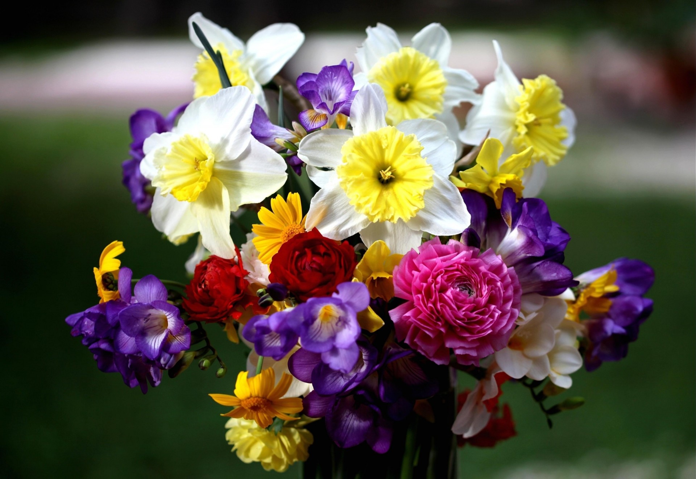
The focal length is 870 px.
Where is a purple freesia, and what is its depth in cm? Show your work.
Pixel: (521, 240)
Endpoints: (464, 190), (573, 286)
Size in the image = sqrt((573 - 464)**2 + (286 - 190)**2) = 145 px
True size ~ 7.2 cm
Depth = focal length * true size / size in the image = 870 * 7.2 / 145 = 43.2 cm
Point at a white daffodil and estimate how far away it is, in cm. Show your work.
Pixel: (382, 178)
Endpoints: (302, 140), (469, 217)
Size in the image = sqrt((469 - 302)**2 + (217 - 140)**2) = 184 px
True size ~ 9.0 cm
Depth = focal length * true size / size in the image = 870 * 9.0 / 184 = 42.6 cm
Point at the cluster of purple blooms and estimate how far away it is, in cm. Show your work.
Pixel: (133, 332)
Endpoints: (86, 309), (182, 354)
Size in the image = sqrt((182 - 86)**2 + (354 - 309)**2) = 106 px
True size ~ 5.2 cm
Depth = focal length * true size / size in the image = 870 * 5.2 / 106 = 42.7 cm
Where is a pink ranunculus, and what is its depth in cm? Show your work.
Pixel: (454, 302)
Endpoints: (394, 281), (514, 323)
Size in the image = sqrt((514 - 394)**2 + (323 - 281)**2) = 127 px
True size ~ 6.0 cm
Depth = focal length * true size / size in the image = 870 * 6.0 / 127 = 41.1 cm
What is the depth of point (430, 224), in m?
0.428
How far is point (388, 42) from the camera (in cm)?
49.0
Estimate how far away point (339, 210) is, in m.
0.424
